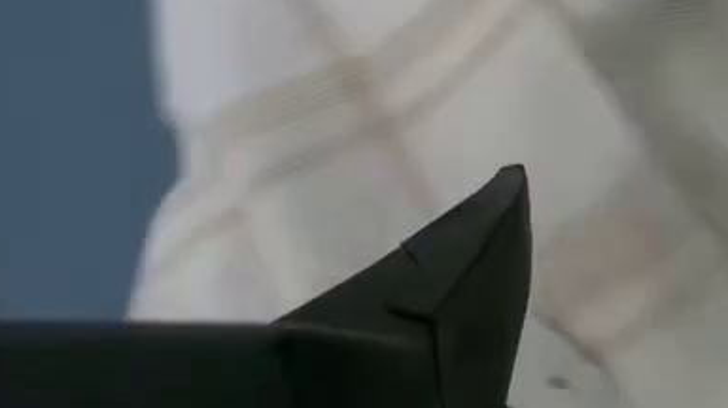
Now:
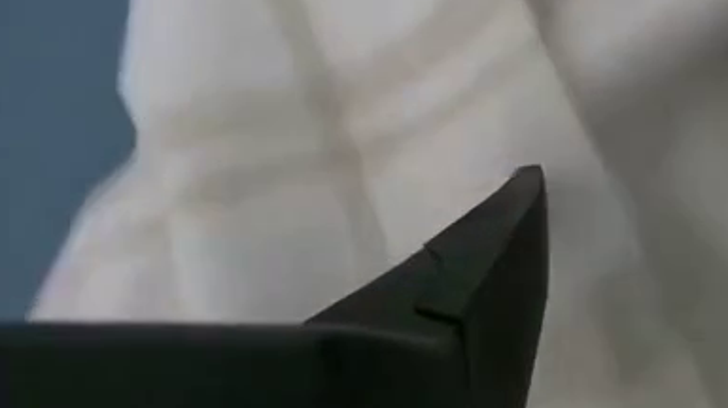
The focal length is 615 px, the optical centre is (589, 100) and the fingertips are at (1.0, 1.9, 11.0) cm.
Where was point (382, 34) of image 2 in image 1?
[396, 19]
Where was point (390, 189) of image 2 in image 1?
[430, 147]
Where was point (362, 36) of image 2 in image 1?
[378, 24]
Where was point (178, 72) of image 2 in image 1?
[218, 80]
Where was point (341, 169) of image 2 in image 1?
[382, 136]
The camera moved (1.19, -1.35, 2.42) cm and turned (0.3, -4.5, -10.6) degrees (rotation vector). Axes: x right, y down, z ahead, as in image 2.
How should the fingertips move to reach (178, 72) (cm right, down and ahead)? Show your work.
In image 1: (218, 80)
Lens distortion: small
Without the rotation = (218, 80) rotated by (-0.3, 4.5, 10.6) degrees = (290, 23)
Disparity in x = 290 - 178 = 112 px
Pixels from centre = 290 - 589 = -299 px
Depth = (focal length * move right - pixels from centre * move ahead) / disparity = (615 * 1.19 - (-299) * 2.42) / 112 = (731.85 - (-723.58)) / 112 = 1455.43 / 112 = 13.0 cm
Right of the camera = (x - centre x) * depth / focal length = (178 - 589) * 13.0 / 615 = -8.7 cm
Down from the camera = (y - centre y) * depth / focal length = (72 - 100) * 13.0 / 615 = -0.6 cm
From the fingertips = (right, down, depth) - fingertips = (-8.7, -0.6, 13.0) - (1.0, 1.9, 11.0) = (-9.7, -2.5, 2.0) cm
If I closed now, would that point be between the fingertips? no
